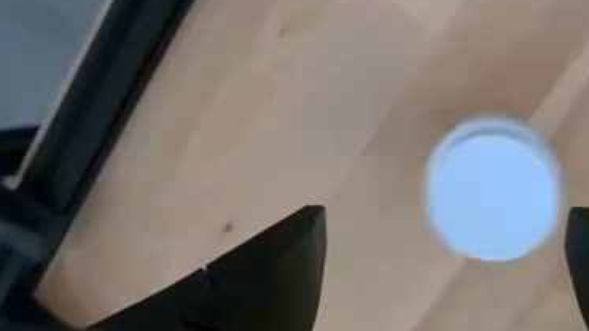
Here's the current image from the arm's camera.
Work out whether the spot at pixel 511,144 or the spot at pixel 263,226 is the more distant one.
the spot at pixel 263,226
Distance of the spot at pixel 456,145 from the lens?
about 15.1 cm
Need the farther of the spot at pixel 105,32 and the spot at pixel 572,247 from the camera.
the spot at pixel 105,32
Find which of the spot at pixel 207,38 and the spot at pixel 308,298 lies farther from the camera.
the spot at pixel 207,38
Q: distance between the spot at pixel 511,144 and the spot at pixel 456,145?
about 1.7 cm
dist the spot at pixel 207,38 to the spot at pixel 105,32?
about 4.8 cm
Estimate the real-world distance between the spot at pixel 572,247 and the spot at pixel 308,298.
about 5.3 cm
